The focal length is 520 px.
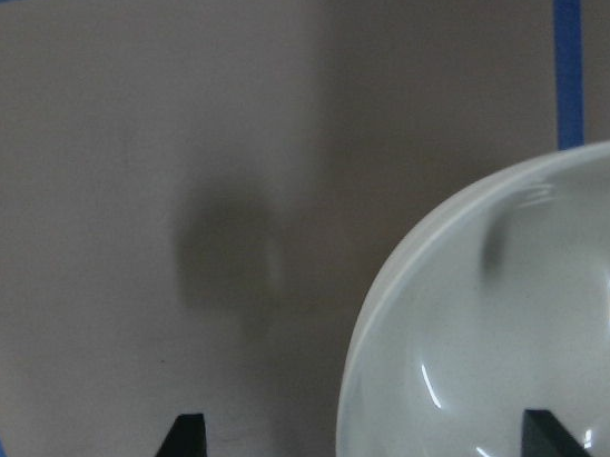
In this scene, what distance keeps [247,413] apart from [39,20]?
0.153 m

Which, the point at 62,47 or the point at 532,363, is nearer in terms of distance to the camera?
the point at 62,47

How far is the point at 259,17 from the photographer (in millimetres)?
168

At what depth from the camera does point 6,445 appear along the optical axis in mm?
195

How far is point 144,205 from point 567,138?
15.1 centimetres

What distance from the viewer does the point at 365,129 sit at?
6.95 inches

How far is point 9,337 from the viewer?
0.186 meters

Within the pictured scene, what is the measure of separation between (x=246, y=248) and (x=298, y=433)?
7.8 centimetres

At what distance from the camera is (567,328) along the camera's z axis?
18.7 cm

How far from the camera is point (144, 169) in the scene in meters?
0.176

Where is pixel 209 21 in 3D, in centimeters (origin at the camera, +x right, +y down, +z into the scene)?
(-3.0, -6.6, 16.7)

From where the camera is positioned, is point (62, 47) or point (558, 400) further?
point (558, 400)

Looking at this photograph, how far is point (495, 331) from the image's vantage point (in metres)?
0.186

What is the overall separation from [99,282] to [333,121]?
99mm

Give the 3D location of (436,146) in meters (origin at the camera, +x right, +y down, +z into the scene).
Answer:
(0.046, -0.029, 0.180)

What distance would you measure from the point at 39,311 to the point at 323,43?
0.135 metres

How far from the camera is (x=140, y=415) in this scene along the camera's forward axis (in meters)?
0.197

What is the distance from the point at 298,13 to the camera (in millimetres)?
168

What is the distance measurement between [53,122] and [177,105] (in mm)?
40

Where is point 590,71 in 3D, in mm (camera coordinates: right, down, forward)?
(99, -55, 178)
